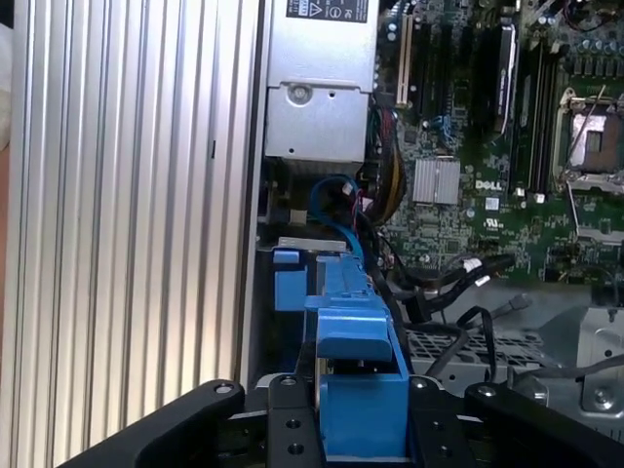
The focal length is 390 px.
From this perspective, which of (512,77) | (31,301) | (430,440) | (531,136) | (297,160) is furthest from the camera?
(31,301)

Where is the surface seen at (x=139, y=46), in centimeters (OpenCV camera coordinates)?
(-18.5, -20.6, 40.8)

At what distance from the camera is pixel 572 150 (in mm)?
373

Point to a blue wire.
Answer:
(315, 201)

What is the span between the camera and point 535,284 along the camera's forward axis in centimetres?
39.4

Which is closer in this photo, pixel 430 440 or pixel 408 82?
pixel 430 440

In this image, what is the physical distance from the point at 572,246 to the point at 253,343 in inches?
12.74

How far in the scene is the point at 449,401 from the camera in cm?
11.0

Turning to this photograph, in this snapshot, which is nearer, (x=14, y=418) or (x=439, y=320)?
(x=439, y=320)

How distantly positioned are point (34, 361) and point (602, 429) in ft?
1.831

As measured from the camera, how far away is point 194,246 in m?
0.417

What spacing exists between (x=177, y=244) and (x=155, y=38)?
0.726 feet

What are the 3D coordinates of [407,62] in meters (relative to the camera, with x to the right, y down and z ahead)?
(0.090, -0.169, 0.368)

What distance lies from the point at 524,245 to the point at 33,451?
1.893ft

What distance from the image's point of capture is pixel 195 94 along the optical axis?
0.411 metres

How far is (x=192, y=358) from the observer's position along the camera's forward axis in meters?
0.422

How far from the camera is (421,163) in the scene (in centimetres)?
37.2

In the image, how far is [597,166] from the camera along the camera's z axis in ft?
1.229
